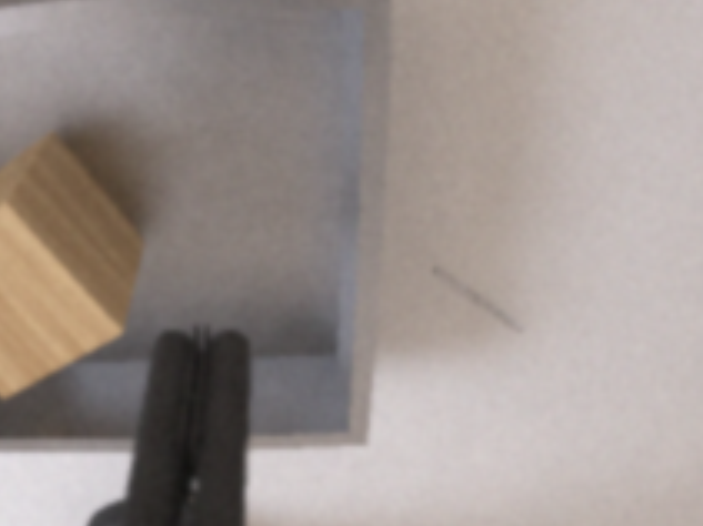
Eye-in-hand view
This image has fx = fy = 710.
1. If I'm looking through this camera, how far away is the spot at (164, 284)? Answer in a sentence.
The depth of the spot at (164, 284) is 26.9 centimetres.
2. If I'm looking through this camera, how far away is the tray @ (154, 141)? Answer in a sentence.
The depth of the tray @ (154, 141) is 23.7 centimetres.
3. If I'm looking through this camera, how far away is the spot at (674, 287)? Answer in a sentence.
The depth of the spot at (674, 287) is 30.2 centimetres.
4. If I'm looking through this camera, how far away is the spot at (471, 84)? Answer in a sentence.
The depth of the spot at (471, 84) is 24.3 centimetres.
